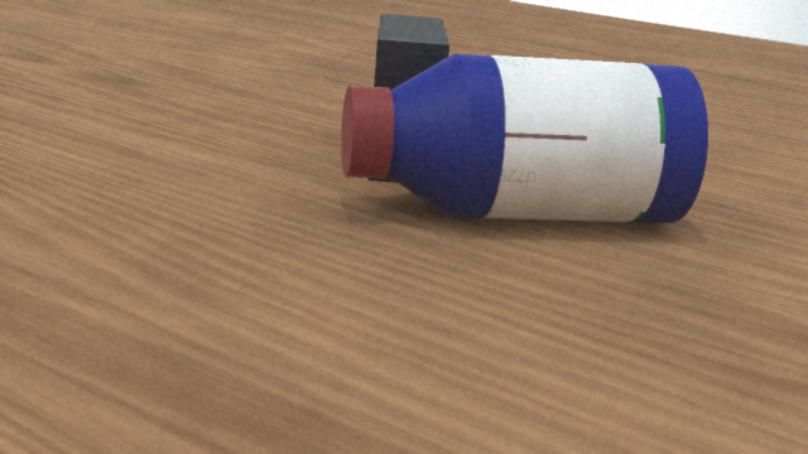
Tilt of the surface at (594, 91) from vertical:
49°
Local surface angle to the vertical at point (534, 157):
1°
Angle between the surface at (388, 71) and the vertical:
0°
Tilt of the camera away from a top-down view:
72°
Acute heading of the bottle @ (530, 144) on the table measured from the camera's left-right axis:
10°
